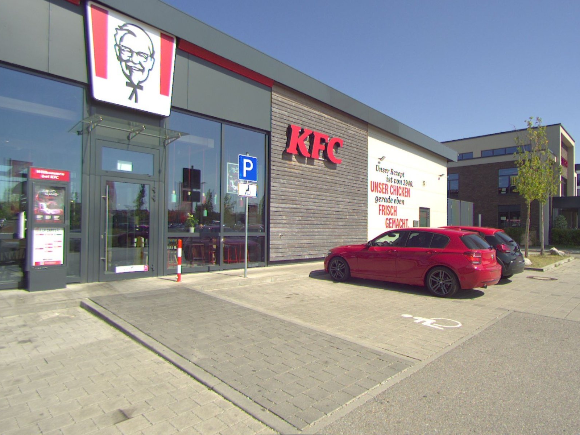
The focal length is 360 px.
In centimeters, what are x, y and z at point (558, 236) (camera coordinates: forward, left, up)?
(2605, -2003, -133)

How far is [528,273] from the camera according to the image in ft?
35.9

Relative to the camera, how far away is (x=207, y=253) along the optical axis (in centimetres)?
1392

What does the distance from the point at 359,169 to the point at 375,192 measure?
1546 mm

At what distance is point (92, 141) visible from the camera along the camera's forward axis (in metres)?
7.86

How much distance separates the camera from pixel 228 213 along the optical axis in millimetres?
47553

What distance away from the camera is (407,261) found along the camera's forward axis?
791 centimetres

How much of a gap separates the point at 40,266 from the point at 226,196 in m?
41.2

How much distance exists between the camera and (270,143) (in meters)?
11.3

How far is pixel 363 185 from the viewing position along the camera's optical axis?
48.7 ft

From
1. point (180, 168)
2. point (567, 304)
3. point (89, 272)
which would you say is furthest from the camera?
point (180, 168)

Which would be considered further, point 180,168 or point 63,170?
point 180,168

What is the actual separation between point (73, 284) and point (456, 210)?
2165cm

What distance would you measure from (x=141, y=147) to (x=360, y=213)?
29.9 feet

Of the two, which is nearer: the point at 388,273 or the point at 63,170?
the point at 63,170

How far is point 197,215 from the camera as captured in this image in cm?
4161

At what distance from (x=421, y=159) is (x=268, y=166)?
35.9ft

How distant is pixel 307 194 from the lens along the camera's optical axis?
1240 centimetres

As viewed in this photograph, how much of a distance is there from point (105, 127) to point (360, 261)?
6.61 meters

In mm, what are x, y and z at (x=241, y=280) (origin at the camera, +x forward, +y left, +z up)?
(8510, 1135, -1441)

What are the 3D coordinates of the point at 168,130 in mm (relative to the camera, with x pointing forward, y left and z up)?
(8713, 2923, 2013)

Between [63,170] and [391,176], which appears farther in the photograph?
[391,176]

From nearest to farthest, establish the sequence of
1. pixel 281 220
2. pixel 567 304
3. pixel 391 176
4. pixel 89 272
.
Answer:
pixel 567 304, pixel 89 272, pixel 281 220, pixel 391 176
